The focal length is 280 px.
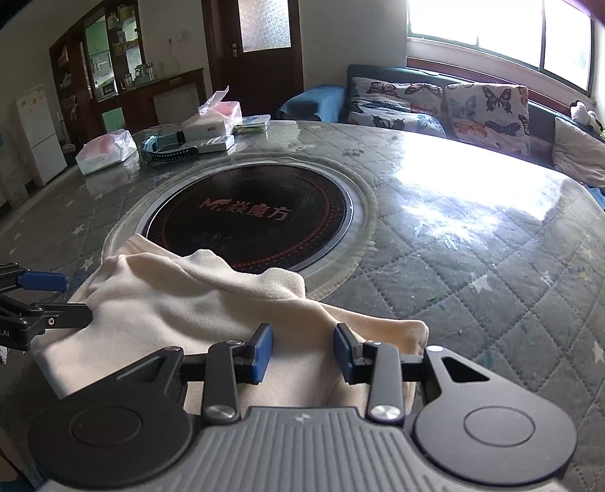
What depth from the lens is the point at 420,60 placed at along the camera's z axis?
1.65 metres

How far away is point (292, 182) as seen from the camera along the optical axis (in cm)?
34.7

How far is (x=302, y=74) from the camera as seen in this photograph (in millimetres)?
1851

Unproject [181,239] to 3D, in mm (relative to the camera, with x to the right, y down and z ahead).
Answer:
(-127, -23, 274)

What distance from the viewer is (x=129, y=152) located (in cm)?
50.9

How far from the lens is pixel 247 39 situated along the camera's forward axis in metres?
2.00

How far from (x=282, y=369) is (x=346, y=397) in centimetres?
3.6

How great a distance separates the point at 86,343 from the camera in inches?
5.96

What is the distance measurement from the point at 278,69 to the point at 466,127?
1619 millimetres

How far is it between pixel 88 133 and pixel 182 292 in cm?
465.7

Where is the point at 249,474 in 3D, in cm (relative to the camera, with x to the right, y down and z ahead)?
(-0.9, 3.7, 3.8)

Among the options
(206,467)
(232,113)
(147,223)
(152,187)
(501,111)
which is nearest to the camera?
(206,467)

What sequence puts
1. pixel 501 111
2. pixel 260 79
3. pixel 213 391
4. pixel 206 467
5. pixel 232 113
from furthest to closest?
pixel 260 79, pixel 501 111, pixel 232 113, pixel 213 391, pixel 206 467

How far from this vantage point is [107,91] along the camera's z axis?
308.1cm

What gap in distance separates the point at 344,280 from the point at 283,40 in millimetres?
2644

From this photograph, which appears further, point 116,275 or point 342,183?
point 342,183

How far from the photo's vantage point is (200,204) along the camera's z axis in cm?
32.3

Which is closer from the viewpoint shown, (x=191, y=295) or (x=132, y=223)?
(x=191, y=295)

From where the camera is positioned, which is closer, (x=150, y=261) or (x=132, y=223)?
(x=150, y=261)

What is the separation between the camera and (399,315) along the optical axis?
0.616 ft

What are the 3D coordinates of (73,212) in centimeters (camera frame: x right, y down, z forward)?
(-39.0, -8.4, 35.3)

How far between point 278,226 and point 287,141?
9.81 inches

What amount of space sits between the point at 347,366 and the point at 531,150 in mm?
2156
